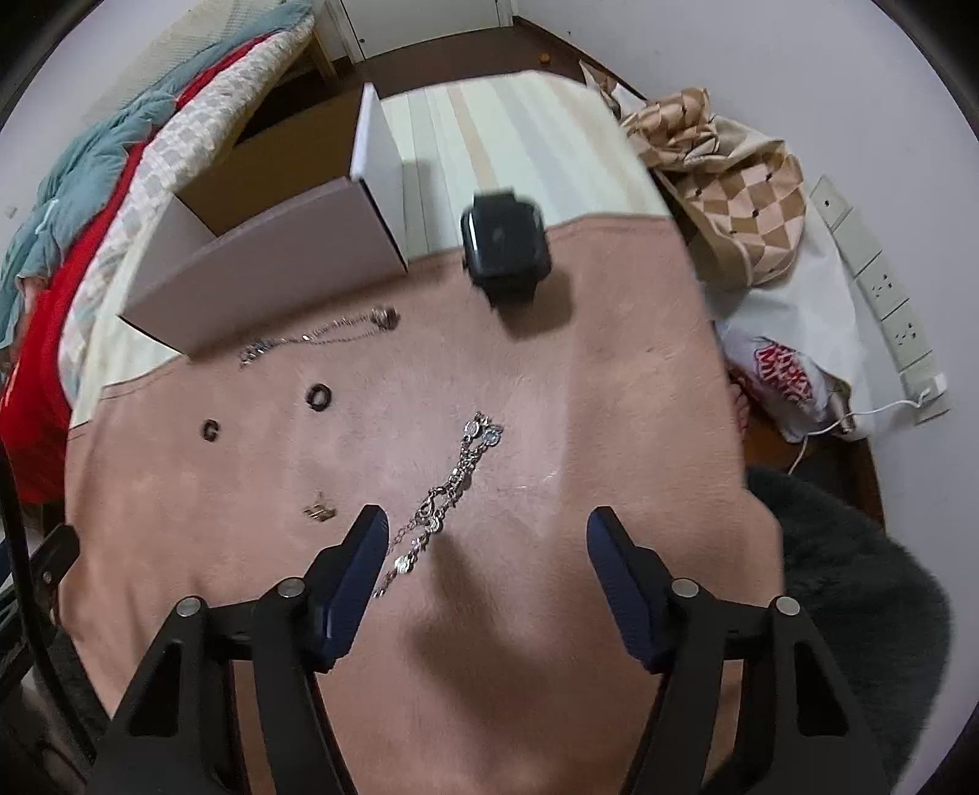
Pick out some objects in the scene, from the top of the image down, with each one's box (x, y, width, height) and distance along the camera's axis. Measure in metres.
- white cardboard box: [120, 84, 286, 271], 0.137 m
- brown checkered bag: [621, 89, 185, 198], 0.451 m
- silver chain bracelet: [239, 306, 161, 63], 0.183 m
- black ring: [305, 383, 27, 29], 0.182 m
- silver chain bracelet: [373, 412, 131, 186], 0.165 m
- small gold earring: [303, 492, 34, 30], 0.165 m

